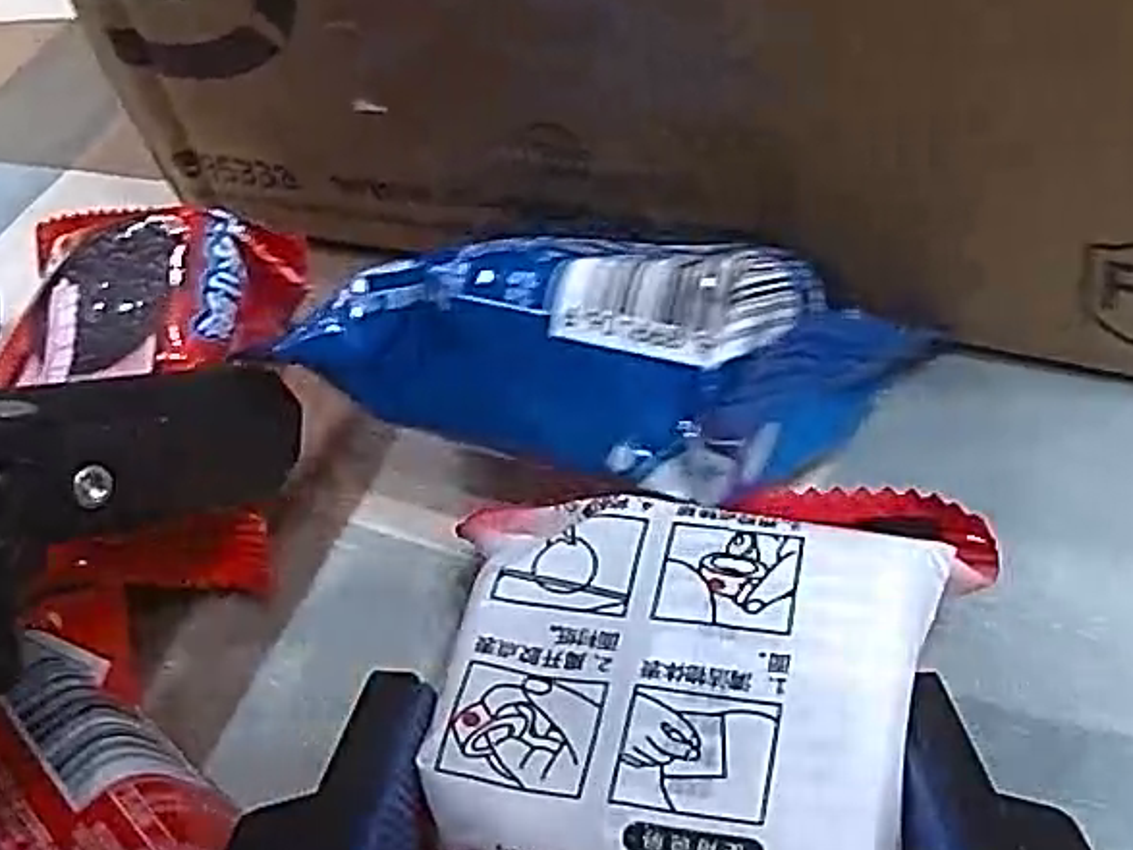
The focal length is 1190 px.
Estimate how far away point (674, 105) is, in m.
0.18
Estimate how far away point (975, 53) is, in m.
0.15
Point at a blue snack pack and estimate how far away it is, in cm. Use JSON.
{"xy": [697, 369], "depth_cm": 15.0}
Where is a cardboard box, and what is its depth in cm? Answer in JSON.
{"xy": [977, 4], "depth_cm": 14.4}
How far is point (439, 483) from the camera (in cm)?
19.8
